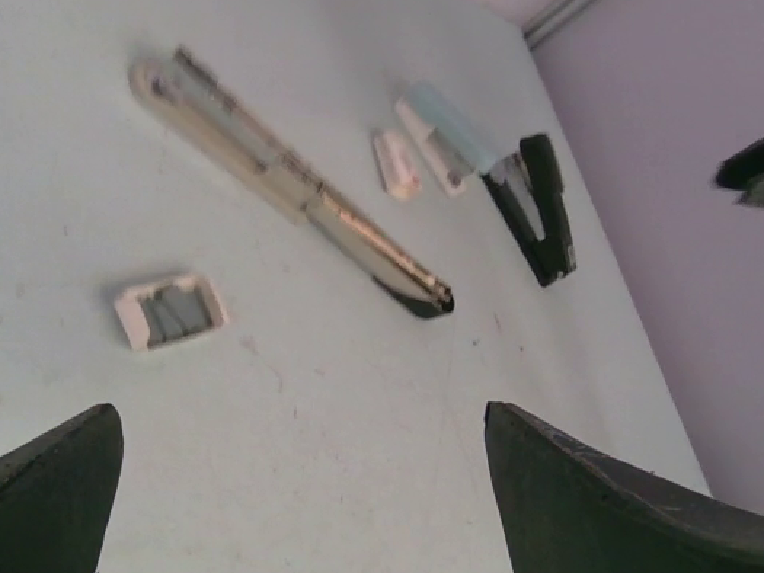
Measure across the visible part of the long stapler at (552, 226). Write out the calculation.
Real span ≈ 13.3 cm
Endpoints: (513, 154), (575, 268)
Span in pixels = √((575 - 513)² + (268 - 154)²) = 130 px
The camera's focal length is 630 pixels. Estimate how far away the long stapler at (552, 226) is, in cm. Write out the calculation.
Depth = focal length · real span / span in pixels = 630 · 13.3 / 130 = 64.5 cm
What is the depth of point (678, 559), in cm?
7.2
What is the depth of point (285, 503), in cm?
37.3
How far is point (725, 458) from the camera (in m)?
0.773
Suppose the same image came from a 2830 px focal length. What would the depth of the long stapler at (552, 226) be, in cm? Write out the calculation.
Depth = focal length · real span / span in pixels = 2830 · 13.3 / 130 = 289.5 cm
